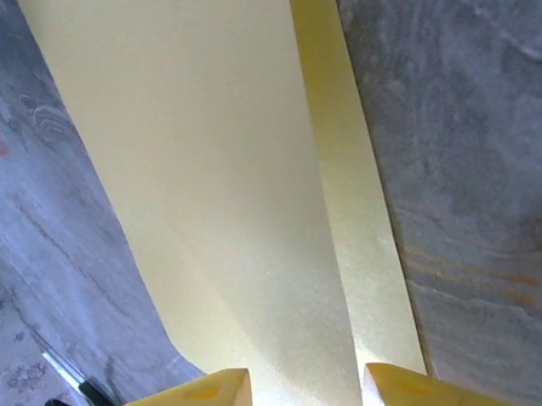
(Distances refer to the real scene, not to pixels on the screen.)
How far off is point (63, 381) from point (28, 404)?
0.064 m

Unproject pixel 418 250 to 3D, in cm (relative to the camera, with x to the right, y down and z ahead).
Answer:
(2.4, 0.8, 7.6)

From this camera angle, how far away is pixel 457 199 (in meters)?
0.066

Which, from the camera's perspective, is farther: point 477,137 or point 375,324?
point 375,324

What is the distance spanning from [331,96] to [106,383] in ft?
1.305

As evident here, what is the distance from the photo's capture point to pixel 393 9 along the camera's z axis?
2.35 inches

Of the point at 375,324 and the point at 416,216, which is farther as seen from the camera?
the point at 375,324

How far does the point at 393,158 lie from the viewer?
0.234ft

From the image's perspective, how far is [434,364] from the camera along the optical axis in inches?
3.44

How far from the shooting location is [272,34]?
74mm

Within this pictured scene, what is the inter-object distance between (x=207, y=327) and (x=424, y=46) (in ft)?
0.411

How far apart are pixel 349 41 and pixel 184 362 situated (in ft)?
0.566

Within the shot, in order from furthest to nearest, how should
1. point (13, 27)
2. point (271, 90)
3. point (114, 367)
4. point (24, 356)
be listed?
point (24, 356) > point (114, 367) > point (13, 27) > point (271, 90)

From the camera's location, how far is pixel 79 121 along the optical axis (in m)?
0.150

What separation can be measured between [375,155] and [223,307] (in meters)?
0.082

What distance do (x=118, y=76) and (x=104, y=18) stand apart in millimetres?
14

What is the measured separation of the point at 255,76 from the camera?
0.265 feet

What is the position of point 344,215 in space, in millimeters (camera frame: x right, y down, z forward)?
(13, 2, 85)

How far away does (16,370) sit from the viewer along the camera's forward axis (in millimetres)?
644

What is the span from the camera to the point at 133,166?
0.444 ft

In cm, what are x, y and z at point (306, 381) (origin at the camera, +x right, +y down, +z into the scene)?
(1.0, 4.8, 12.6)

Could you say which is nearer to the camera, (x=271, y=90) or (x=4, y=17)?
(x=271, y=90)

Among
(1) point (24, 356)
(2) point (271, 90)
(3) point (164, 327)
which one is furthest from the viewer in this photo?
(1) point (24, 356)
